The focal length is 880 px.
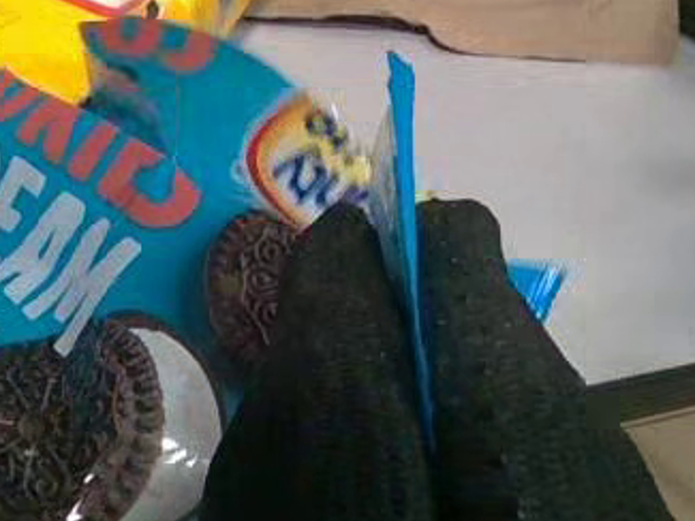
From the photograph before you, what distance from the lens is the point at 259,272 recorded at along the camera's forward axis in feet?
0.39

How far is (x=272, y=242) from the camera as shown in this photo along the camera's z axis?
12.1 cm

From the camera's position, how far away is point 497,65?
23.2 cm

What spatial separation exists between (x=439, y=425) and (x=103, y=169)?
8.1 cm

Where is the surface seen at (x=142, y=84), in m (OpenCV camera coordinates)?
(-0.033, -0.029, 0.138)

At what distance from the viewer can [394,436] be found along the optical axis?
6.1 centimetres

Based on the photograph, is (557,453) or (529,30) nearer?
(557,453)

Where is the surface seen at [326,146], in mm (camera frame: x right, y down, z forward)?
(-4, -18, 138)

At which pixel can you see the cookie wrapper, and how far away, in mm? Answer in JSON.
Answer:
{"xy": [13, 253], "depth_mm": 122}

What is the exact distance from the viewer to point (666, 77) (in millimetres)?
256

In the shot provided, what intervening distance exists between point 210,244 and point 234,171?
0.046ft

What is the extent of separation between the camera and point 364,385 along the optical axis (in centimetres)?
6.4

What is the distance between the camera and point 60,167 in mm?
127

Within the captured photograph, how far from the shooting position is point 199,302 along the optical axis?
11.7 centimetres

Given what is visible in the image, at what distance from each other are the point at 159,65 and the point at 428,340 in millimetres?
88

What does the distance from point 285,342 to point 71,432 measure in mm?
48
